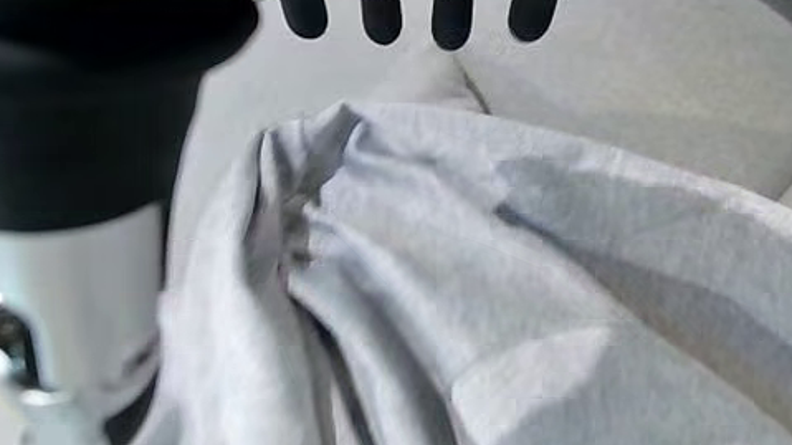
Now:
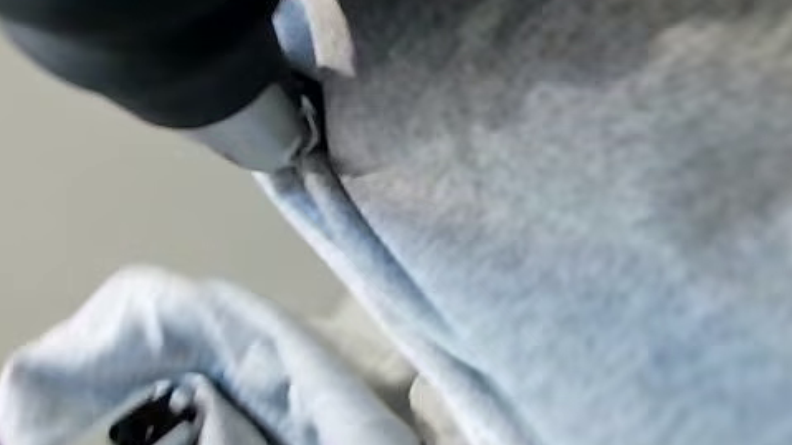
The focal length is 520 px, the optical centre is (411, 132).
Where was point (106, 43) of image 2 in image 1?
on the gripper
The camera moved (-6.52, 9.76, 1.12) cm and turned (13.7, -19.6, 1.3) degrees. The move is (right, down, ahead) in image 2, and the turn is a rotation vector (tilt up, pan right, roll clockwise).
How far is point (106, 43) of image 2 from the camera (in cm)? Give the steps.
Same point in image 1: it moves with the camera, so can't triangulate
Depth ~ 6.3 cm
